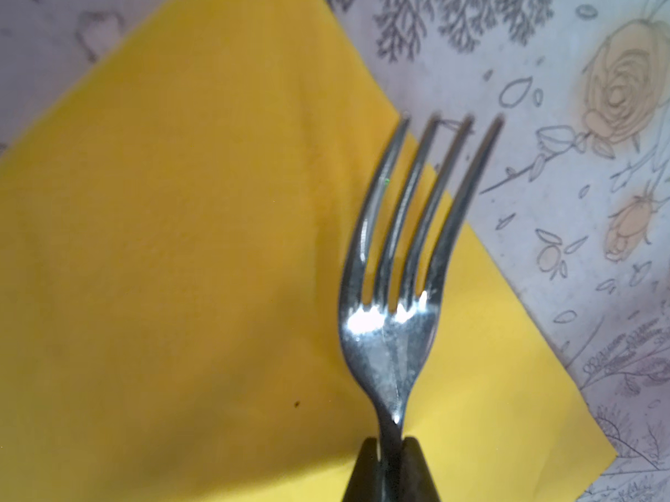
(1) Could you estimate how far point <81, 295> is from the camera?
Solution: About 0.069 metres.
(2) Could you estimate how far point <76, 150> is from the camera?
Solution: About 0.061 metres.
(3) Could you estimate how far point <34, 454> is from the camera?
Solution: About 0.078 metres.
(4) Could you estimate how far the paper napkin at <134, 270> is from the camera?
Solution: About 0.070 metres.
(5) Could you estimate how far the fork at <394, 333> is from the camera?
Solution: About 0.082 metres.
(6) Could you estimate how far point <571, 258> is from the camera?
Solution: About 0.097 metres.
